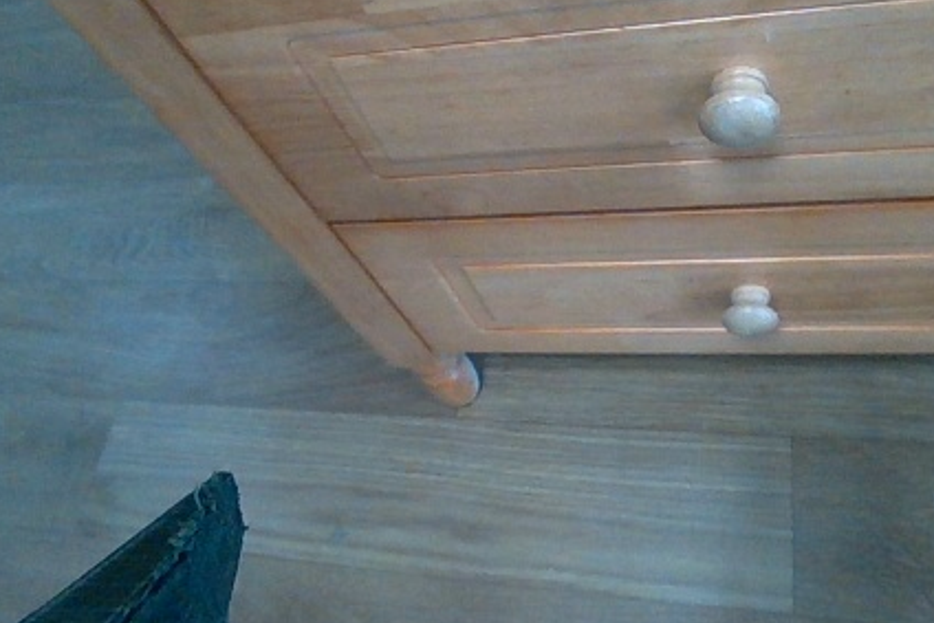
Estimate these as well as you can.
How much does the wrist need to advance for the fingertips to be even with the knob at [743, 111]? Use cm. approximately 18.4 centimetres
The knob at [743, 111], left of the hand or right of it? right
